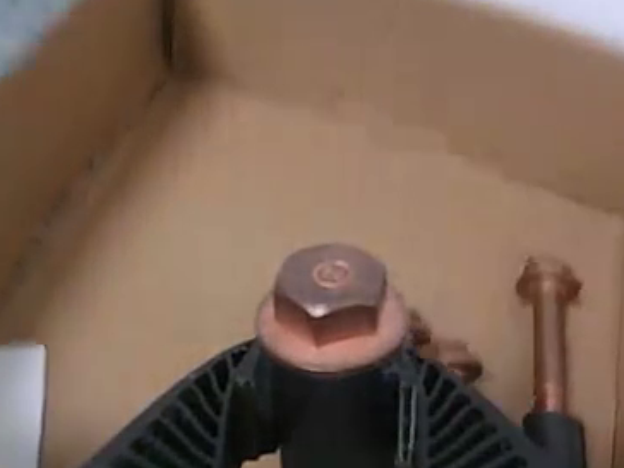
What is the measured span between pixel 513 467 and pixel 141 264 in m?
0.16

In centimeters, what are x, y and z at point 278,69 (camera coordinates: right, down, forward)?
(-1.2, -5.9, 28.1)

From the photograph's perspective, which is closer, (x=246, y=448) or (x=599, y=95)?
(x=246, y=448)

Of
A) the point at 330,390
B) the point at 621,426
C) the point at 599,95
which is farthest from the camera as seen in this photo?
the point at 599,95

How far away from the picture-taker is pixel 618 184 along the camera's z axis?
0.890 ft

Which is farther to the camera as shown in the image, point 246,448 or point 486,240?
point 486,240

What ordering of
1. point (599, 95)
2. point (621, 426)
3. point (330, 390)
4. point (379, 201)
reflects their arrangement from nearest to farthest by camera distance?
point (330, 390) < point (621, 426) < point (599, 95) < point (379, 201)

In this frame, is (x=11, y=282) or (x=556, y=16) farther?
(x=556, y=16)

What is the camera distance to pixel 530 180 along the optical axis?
283mm

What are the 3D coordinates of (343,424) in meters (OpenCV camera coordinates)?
(0.005, 0.028, 0.115)

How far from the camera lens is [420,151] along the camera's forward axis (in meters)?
0.29

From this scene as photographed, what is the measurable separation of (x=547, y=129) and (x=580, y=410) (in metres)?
0.10

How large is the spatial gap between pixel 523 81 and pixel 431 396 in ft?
0.55

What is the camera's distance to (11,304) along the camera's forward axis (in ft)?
0.74

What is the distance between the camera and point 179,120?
0.913 feet

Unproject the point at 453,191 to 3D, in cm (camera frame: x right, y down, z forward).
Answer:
(5.2, -1.6, 28.0)

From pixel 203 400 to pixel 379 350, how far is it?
2.7cm

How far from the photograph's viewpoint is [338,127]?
28.9cm

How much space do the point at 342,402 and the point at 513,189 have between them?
191 millimetres

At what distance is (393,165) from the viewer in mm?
282

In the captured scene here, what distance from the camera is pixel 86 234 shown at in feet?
0.80

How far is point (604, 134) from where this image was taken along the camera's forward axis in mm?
258

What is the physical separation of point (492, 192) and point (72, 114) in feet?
0.48
